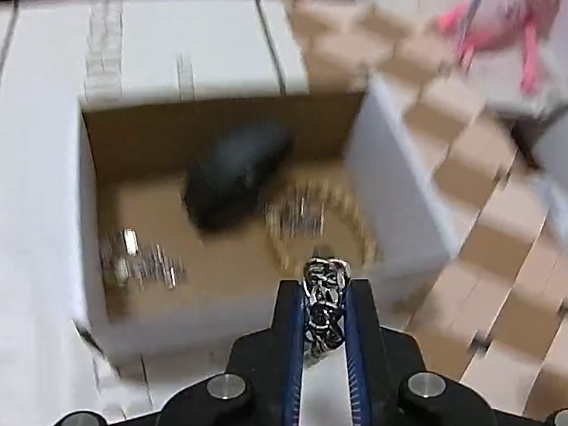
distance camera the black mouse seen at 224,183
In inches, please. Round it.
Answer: about 10 in
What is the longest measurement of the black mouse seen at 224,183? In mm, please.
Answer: about 74 mm
